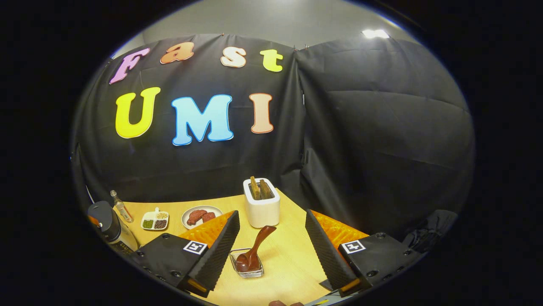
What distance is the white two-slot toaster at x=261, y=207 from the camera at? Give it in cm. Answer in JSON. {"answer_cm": 45.7}
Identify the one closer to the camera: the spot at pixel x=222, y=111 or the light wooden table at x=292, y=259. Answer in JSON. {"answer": "light wooden table at x=292, y=259"}
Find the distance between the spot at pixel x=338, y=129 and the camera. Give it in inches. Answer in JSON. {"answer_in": 32.0}
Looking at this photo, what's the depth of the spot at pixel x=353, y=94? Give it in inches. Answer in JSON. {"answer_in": 26.4}
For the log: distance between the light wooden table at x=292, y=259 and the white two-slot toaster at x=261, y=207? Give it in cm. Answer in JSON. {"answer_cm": 24.6}
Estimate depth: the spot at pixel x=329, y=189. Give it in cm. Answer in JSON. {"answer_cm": 86.5}
